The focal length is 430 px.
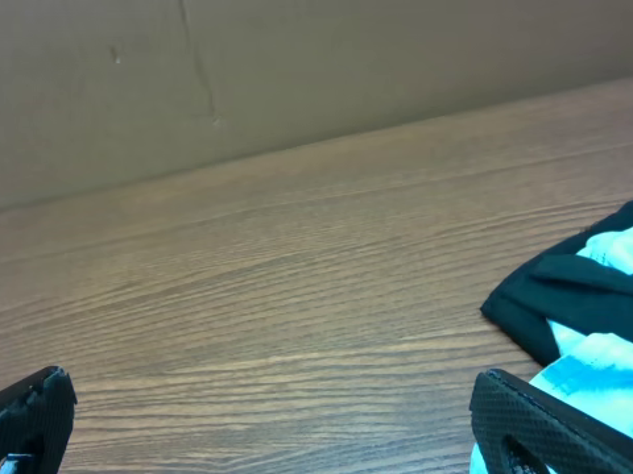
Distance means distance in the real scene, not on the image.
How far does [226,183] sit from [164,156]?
0.123 m

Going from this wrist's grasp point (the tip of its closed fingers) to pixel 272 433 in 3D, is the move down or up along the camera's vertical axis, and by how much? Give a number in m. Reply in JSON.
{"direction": "down", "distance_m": 0.090}

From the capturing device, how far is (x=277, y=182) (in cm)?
54.3

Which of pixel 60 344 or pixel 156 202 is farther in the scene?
pixel 156 202

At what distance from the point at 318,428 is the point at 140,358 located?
161 millimetres

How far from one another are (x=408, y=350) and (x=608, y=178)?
27.7 cm

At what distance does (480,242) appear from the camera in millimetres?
382

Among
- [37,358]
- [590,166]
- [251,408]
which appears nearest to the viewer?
[251,408]

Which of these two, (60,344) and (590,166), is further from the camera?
(590,166)

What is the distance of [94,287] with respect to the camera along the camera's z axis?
427 millimetres

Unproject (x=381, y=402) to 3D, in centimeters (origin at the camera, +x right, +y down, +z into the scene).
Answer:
(4.0, 10.4, 27.5)

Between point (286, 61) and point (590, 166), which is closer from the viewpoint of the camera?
point (590, 166)

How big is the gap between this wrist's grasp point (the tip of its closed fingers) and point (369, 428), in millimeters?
191

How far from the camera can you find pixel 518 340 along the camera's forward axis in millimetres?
290

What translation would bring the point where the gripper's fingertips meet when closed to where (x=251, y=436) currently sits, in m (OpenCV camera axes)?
(-0.031, 0.092, 0.174)

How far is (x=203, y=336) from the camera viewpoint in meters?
0.345

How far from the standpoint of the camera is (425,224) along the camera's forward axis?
16.51 inches

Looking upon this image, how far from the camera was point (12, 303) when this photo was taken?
42.7 centimetres

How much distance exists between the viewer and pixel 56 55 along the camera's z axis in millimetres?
508

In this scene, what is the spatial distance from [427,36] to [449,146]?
0.148 metres

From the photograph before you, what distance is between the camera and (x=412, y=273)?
0.367m

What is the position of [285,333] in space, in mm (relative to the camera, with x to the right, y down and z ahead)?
(-25, 76, 334)

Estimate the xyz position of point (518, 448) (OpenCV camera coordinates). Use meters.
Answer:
(0.038, 0.040, 0.084)

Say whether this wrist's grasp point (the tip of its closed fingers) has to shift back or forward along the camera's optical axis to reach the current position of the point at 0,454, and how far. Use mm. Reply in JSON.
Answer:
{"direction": "back", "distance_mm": 29}

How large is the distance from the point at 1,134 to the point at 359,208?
0.517 metres

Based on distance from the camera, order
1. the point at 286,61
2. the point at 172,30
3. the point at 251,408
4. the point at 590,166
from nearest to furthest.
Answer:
the point at 251,408, the point at 590,166, the point at 172,30, the point at 286,61

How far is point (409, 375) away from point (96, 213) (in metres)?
0.475
